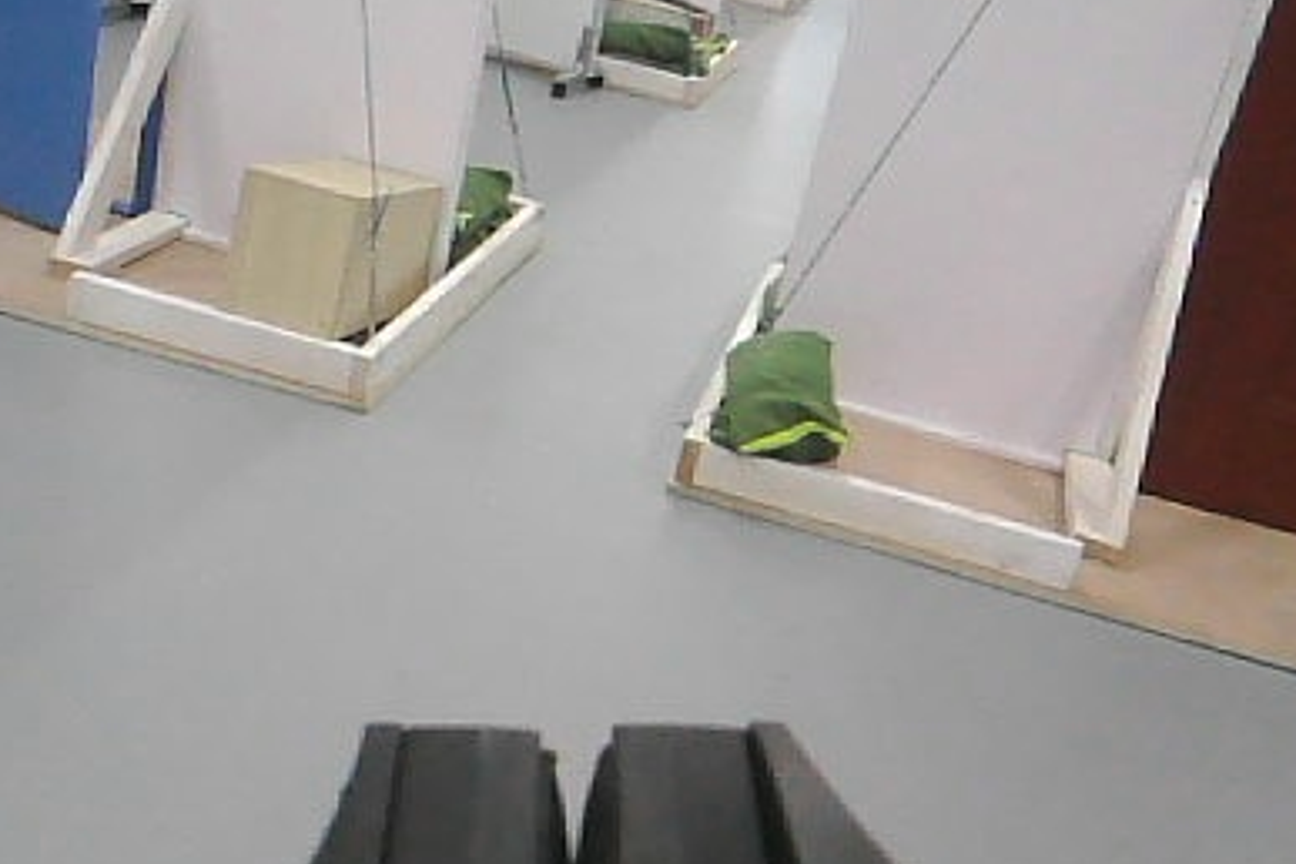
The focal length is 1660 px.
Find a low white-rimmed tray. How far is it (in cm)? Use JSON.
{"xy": [259, 339], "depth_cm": 272.4}
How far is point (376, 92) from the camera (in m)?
3.06
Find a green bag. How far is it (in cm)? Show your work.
Location: (778, 393)
Edges: (725, 385), (835, 402)
Span in pixels = √((835 - 725)² + (402 - 385)²) = 111 px
True span ≈ 17.8 cm
Depth = focal length × true span / span in pixels = 1660 × 17.8 / 111 = 266.2 cm
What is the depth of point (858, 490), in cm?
262.0
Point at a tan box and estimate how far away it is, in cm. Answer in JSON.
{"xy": [333, 246], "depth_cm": 269.5}
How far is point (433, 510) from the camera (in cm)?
242.4
